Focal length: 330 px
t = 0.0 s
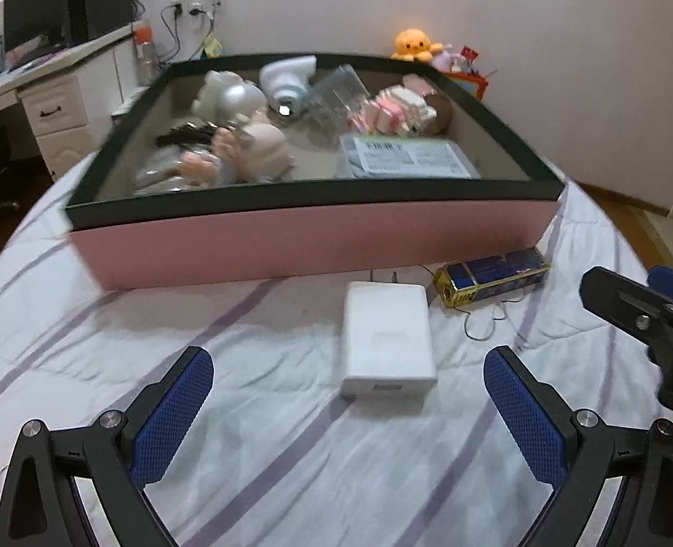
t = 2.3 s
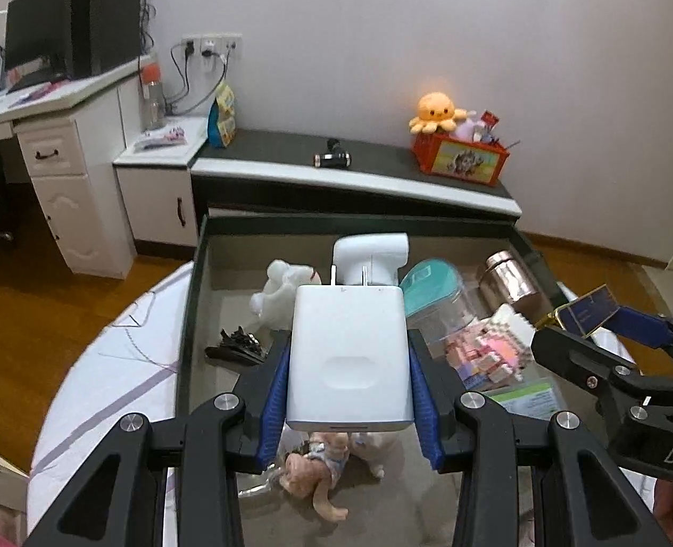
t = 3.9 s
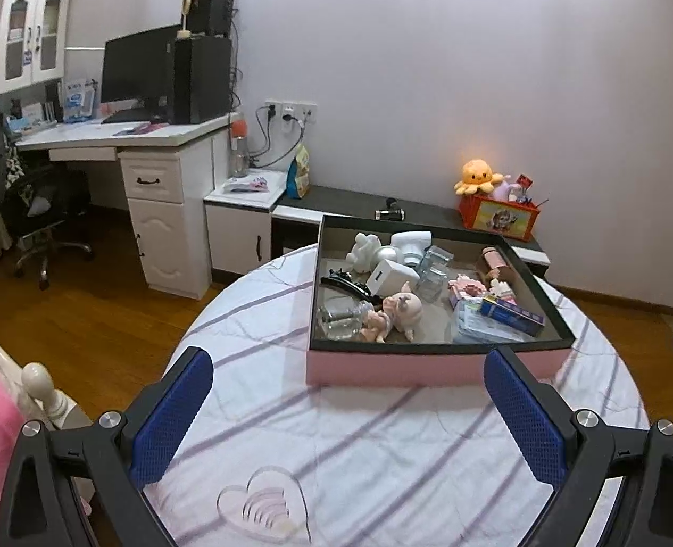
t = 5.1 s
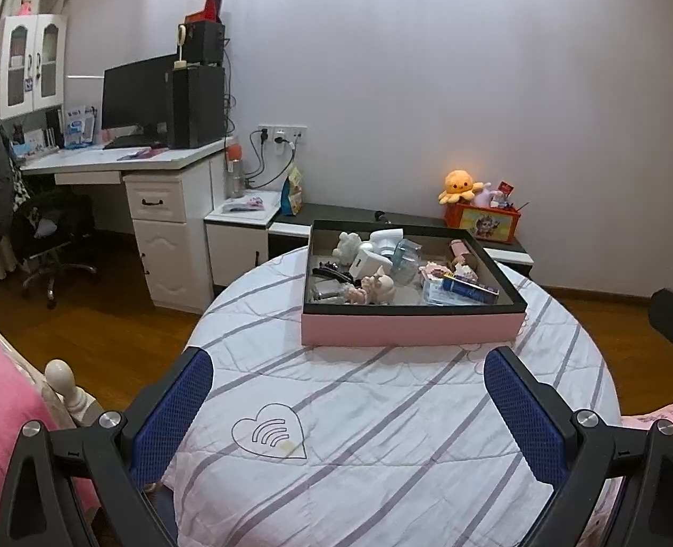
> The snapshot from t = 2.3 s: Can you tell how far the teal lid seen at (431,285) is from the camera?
Roughly 0.216 m from the viewpoint.
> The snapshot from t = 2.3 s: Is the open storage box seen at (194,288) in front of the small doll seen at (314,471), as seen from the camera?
No.
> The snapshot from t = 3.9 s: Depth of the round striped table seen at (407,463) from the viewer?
It's roughly 0.229 m from the lens.
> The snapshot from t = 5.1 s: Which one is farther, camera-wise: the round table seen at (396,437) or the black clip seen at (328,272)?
The farther one is the black clip.
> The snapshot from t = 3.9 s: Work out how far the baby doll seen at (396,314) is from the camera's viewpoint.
It's 0.335 m away.
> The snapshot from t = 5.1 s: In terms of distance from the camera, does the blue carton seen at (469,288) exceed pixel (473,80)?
No.
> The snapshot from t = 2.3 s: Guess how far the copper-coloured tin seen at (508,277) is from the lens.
It's roughly 0.251 m from the lens.
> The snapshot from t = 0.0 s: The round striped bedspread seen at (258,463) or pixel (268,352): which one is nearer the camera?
The round striped bedspread seen at (258,463) is closer to the camera.
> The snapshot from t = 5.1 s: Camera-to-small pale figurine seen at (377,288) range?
Looks like 0.421 m.
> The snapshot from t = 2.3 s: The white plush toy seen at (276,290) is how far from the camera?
The depth is 0.197 m.
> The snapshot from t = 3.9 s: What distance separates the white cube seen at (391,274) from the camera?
Maybe 0.367 m.
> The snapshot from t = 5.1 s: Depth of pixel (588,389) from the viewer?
Approximately 0.301 m.
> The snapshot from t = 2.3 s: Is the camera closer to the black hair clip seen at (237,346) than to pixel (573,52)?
Yes.
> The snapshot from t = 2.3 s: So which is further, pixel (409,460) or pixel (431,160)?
pixel (431,160)
